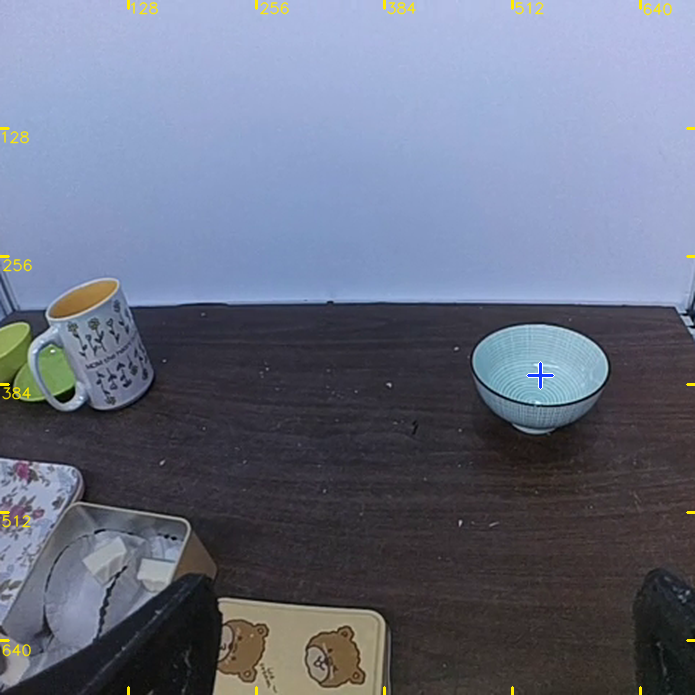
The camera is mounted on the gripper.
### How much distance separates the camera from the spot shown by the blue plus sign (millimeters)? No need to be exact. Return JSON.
{"answer_mm": 419}

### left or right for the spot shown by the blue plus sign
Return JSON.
{"answer": "right"}

